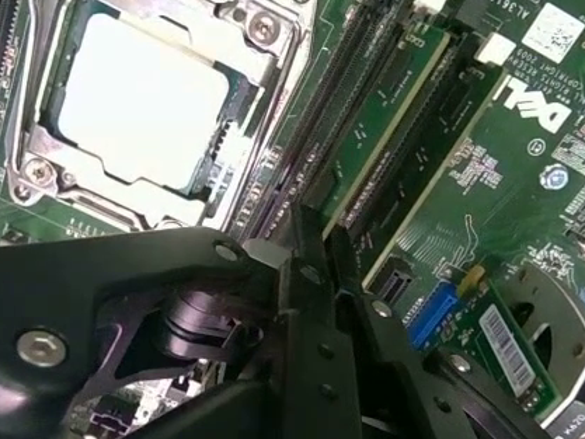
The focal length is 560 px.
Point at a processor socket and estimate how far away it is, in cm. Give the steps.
Position in the image: (162, 76)
Endpoints: (26, 64), (281, 112)
Apparent span = sqrt((281 - 26)**2 + (112 - 64)**2) = 259 px
True span ~ 7.6 cm
Depth = focal length * true span / apparent span = 560 * 7.6 / 259 = 16.4 cm
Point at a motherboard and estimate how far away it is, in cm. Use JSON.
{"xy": [77, 107], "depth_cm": 16.3}
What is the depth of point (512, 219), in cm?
17.7
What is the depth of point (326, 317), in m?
0.112
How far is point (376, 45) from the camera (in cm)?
15.4
